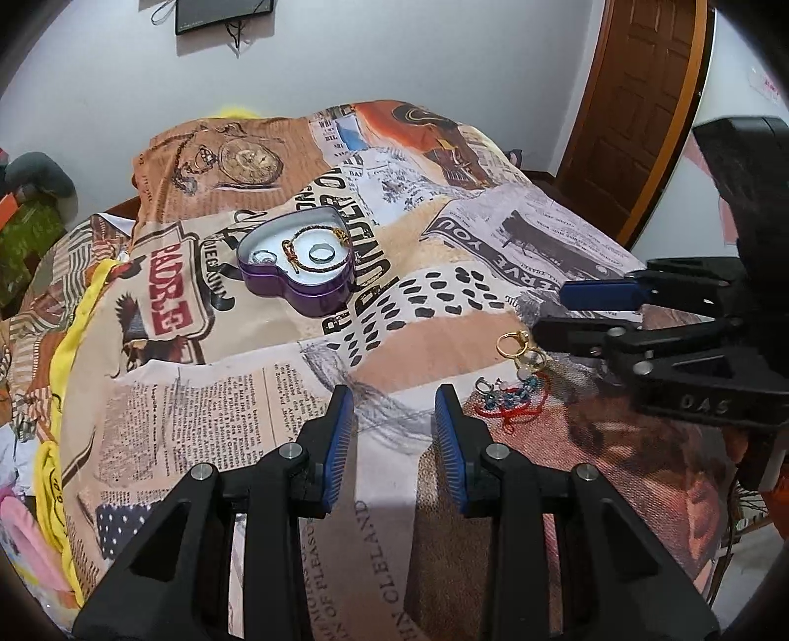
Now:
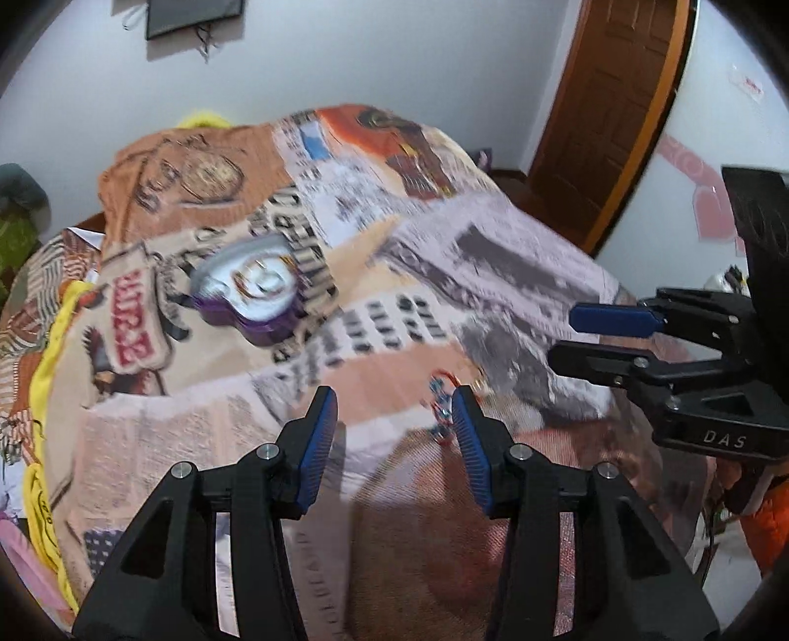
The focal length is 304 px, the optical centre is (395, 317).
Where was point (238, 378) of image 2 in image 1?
[285, 347]
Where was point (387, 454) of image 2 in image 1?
hidden
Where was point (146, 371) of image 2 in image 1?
[183, 338]
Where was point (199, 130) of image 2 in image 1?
[236, 119]
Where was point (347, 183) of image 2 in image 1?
[390, 169]
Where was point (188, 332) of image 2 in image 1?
[231, 301]
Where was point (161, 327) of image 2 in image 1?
[200, 297]
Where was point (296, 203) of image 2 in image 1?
[341, 186]
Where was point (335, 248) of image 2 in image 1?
[384, 226]
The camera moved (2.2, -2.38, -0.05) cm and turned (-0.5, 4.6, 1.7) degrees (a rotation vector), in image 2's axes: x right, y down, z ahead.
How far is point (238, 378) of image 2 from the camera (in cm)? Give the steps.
In image 1: (285, 347)
Lens distortion: too large to triangulate
Depth ≈ 20.2 cm
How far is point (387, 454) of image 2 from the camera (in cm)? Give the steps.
In image 1: hidden, so can't triangulate
Depth ≈ 14.0 cm
